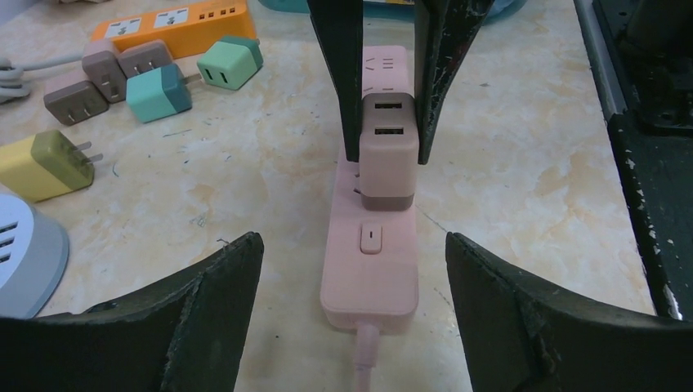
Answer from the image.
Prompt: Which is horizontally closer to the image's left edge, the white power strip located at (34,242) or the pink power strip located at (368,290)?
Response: The white power strip.

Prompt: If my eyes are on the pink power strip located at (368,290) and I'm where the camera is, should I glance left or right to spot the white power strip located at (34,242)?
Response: Left.

